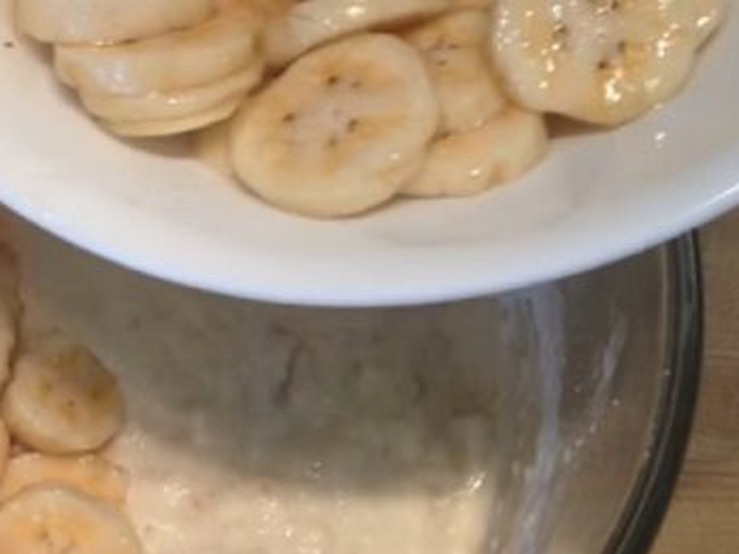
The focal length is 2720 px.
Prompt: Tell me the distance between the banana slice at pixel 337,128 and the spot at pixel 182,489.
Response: 0.094m

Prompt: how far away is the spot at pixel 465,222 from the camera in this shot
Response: 0.393m

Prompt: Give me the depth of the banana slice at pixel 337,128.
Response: 0.416m

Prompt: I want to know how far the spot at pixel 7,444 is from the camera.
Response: 0.494m

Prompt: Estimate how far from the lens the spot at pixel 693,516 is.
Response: 0.496m

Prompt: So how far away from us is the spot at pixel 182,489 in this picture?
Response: 0.487m

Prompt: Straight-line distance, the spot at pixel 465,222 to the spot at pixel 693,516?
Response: 0.129m

